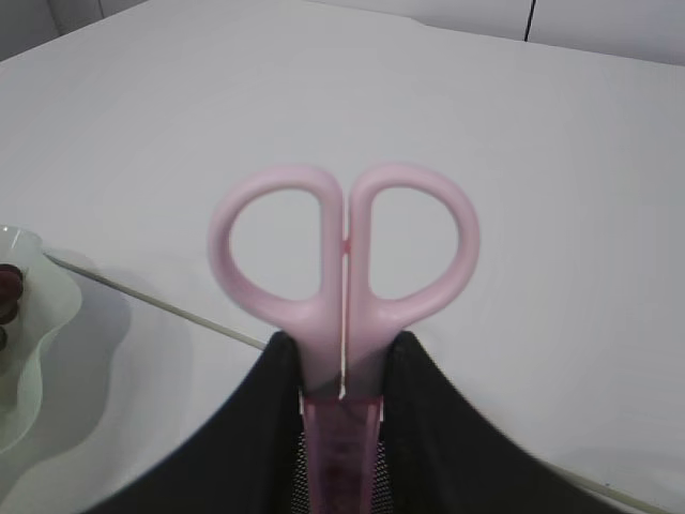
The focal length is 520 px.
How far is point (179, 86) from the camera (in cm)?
59.5
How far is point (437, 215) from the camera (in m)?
0.407
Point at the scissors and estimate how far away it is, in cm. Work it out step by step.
Pixel: (317, 321)
Endpoints: (244, 181), (418, 319)
Size in pixels = √((418 - 244)² + (319 - 181)²) = 222 px
Physical size ≈ 4.6 cm
Depth = focal length × physical size / size in pixels = 520 × 4.6 / 222 = 10.8 cm
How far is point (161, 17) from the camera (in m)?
0.766
